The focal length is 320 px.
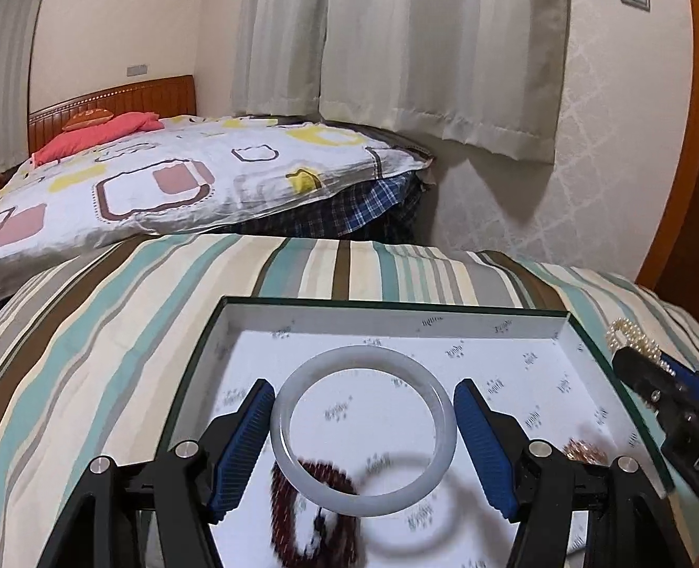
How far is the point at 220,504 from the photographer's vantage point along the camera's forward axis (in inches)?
2.32

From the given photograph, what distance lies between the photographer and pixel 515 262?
450mm

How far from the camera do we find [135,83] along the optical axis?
1661mm

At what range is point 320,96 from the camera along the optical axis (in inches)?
44.51

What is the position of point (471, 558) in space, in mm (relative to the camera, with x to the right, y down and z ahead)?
(65, 150, 120)

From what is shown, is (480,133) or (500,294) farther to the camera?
(480,133)

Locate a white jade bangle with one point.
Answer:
(281,427)

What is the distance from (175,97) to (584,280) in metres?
2.728

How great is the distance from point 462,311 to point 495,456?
0.206 metres

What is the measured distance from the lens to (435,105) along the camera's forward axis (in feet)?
2.657

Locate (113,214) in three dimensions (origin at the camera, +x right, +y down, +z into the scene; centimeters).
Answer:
(-42.6, -13.1, 45.9)

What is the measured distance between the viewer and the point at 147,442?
0.166 m

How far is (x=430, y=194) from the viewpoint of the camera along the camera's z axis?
1.017m

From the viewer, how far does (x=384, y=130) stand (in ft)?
3.321

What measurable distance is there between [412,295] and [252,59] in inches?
58.09

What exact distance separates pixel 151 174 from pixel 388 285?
23.17 inches

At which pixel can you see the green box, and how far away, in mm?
(390,309), 263 mm

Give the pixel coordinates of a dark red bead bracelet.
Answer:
(313, 536)

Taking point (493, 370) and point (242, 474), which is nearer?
point (242, 474)

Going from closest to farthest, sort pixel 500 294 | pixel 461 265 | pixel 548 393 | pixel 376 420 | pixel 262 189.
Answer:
1. pixel 376 420
2. pixel 548 393
3. pixel 500 294
4. pixel 461 265
5. pixel 262 189
